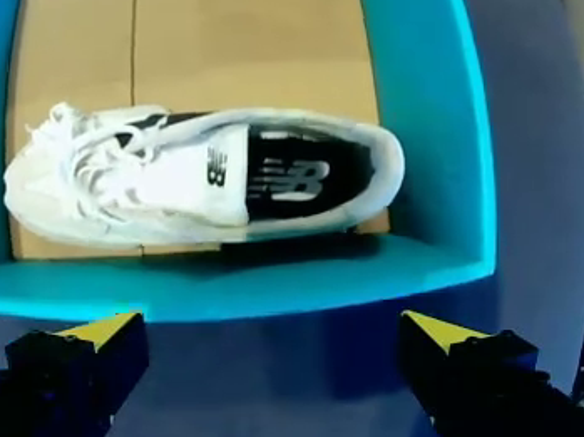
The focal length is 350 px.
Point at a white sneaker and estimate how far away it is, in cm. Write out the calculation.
Pixel: (183, 181)
Endpoints: (202, 244), (205, 113)
Apparent span = sqrt((205 - 202)^2 + (244 - 113)^2) = 131 px
Physical span ≈ 7.0 cm
Depth = focal length * physical span / apparent span = 350 * 7.0 / 131 = 18.7 cm
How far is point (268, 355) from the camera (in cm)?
28.8
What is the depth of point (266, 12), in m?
0.284
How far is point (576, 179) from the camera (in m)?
0.307
